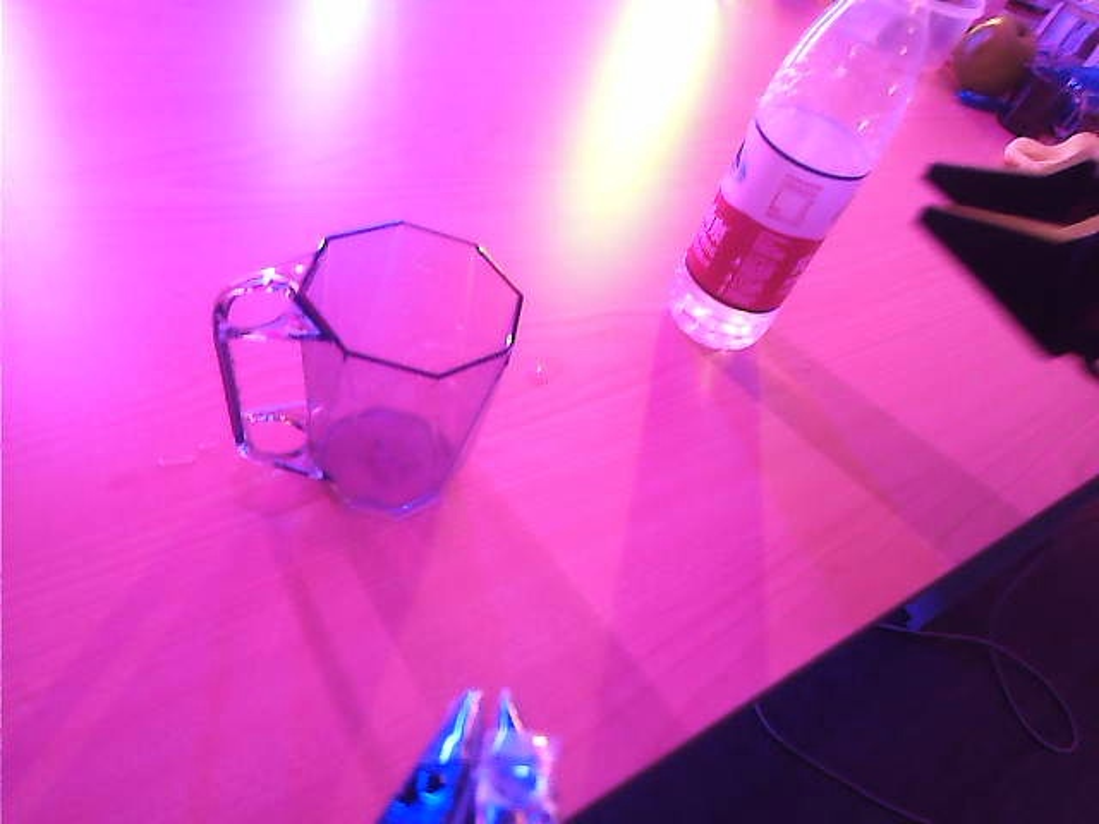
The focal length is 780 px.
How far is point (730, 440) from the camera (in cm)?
43.5
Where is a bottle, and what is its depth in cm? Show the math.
Pixel: (830, 110)
Opposite edges: (747, 136), (853, 196)
Size in the image = sqrt((853 - 747)^2 + (196 - 136)^2) = 122 px
Physical size ≈ 5.9 cm
Distance from the camera = focal length * physical size / size in the image = 780 * 5.9 / 122 = 37.7 cm
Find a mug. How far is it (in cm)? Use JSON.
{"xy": [402, 309], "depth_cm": 32.9}
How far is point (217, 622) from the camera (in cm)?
29.5
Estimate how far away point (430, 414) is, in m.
0.288
